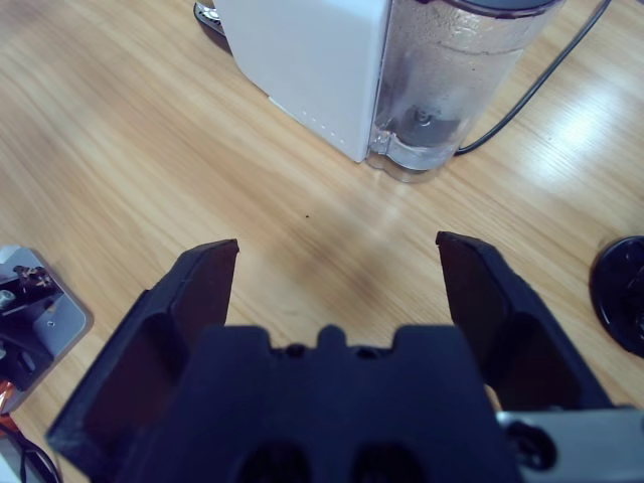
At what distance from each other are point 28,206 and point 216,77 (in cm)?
23.5

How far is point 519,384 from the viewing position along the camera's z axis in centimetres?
7.6

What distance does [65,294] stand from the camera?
261 mm

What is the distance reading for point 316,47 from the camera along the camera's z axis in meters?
0.207

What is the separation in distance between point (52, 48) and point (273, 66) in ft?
1.026

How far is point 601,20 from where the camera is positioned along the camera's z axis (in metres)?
0.341

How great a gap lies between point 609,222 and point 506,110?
0.488 feet

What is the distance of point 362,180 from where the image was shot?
295 millimetres

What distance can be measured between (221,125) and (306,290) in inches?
7.77

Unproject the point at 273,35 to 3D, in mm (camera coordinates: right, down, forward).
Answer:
(-44, -171, 231)

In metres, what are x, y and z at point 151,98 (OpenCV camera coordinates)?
(-0.196, -0.172, 0.324)

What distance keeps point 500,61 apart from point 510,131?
0.561 feet

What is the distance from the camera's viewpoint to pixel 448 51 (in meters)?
0.157

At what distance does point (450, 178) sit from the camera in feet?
0.961

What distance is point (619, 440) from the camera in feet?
0.144

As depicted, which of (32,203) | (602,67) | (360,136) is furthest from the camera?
(602,67)

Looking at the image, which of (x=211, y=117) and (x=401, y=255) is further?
(x=211, y=117)

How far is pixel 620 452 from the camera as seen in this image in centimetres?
4.3

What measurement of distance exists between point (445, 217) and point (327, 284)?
0.128 metres

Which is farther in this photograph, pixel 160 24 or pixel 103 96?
pixel 160 24

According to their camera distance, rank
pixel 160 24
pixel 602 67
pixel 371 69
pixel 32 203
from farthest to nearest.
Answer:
pixel 160 24
pixel 602 67
pixel 32 203
pixel 371 69

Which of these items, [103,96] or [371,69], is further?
[103,96]

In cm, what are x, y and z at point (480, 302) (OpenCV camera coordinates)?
(4.5, 1.4, 9.1)
